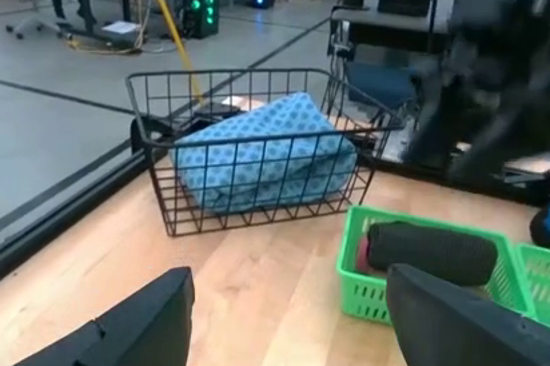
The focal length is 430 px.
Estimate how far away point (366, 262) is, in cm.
40.2
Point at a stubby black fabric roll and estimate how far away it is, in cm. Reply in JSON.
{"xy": [454, 254], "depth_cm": 37.6}
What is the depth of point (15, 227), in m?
1.911
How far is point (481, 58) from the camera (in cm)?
33.3
